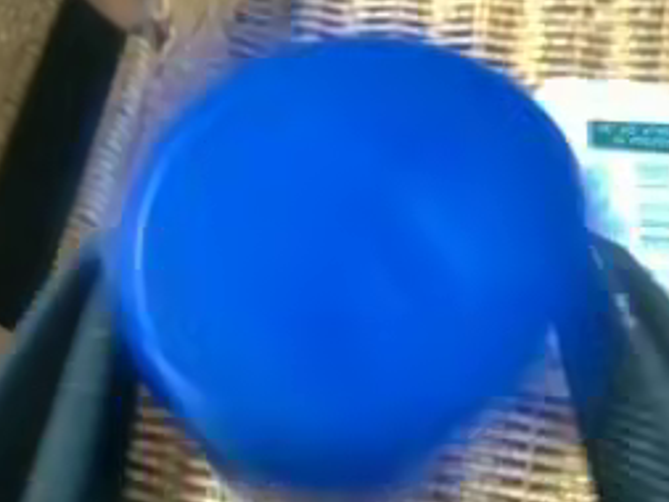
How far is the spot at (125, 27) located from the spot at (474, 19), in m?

0.130 m

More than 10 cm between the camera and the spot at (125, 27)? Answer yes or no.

yes

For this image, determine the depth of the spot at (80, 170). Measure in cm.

29.6 cm

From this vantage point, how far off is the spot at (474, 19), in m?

0.307 m

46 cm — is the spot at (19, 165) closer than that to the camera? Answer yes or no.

yes

